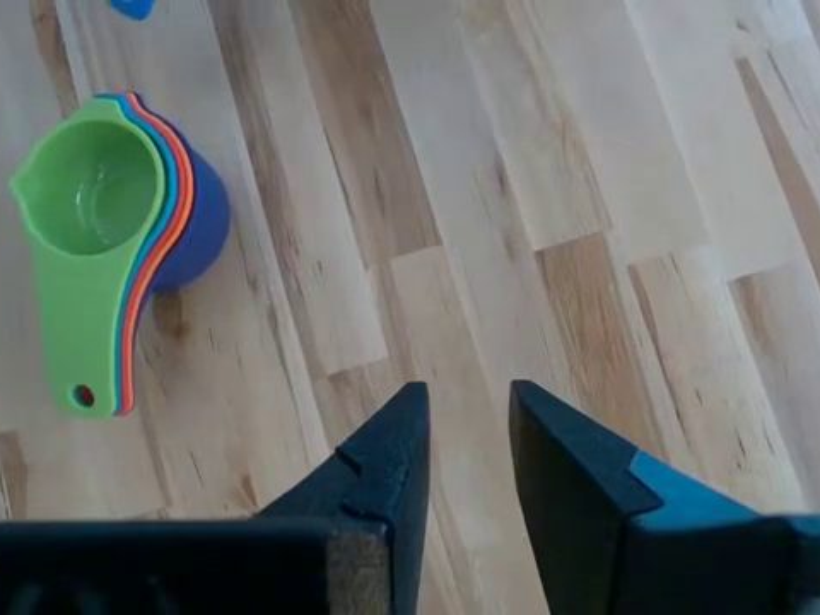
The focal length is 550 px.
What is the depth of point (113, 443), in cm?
29.6
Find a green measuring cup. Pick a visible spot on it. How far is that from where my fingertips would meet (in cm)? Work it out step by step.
Where the fingertips would meet: pixel (476, 403), depth ≈ 10.9 cm
Green measuring cup: pixel (87, 187), depth ≈ 26.1 cm
Forward = object depth − fingertip depth = 26.1 − 10.9 = 15.2 cm
Right of the fingertips ≈ -17.0 cm
Down from the fingertips ≈ -7.7 cm
Straight-line distance = √(forward² + right² + down²) = √(15.2² + (-17.0)² + (-7.7)²) = 24.1 cm
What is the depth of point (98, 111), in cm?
24.4
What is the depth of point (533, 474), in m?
0.089
